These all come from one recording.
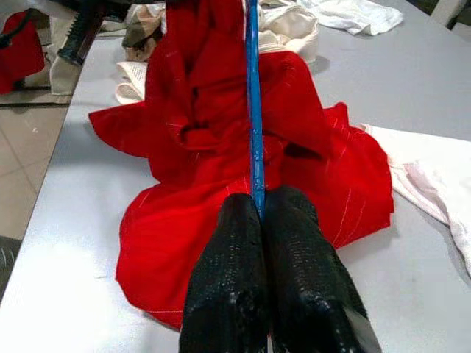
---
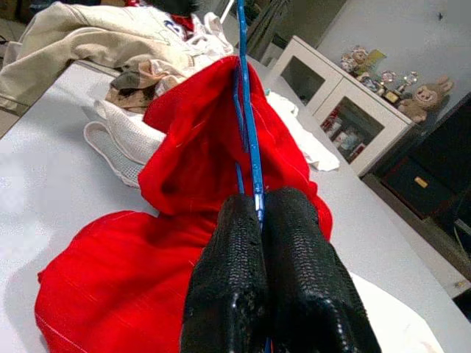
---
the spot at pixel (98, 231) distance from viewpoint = 20.6 centimeters.
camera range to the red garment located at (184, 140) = 19.8 centimeters.
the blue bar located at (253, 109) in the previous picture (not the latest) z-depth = 11.1 centimeters.
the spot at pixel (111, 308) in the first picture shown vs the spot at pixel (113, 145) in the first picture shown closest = The spot at pixel (111, 308) in the first picture shown.
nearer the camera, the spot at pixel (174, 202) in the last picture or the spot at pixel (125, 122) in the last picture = The spot at pixel (174, 202) in the last picture.
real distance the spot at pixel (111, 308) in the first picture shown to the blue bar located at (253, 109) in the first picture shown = 18.1 centimeters.
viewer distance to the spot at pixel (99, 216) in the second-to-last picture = 25.8 centimeters.
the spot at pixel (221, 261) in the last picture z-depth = 6.1 centimeters.
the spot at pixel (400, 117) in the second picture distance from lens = 120.3 centimeters.
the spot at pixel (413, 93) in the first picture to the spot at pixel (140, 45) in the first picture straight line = 40.3 centimeters.
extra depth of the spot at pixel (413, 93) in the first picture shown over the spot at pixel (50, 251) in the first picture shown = 20.7 centimeters.
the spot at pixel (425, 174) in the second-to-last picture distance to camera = 30.1 centimeters.
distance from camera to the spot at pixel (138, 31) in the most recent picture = 54.6 centimeters.
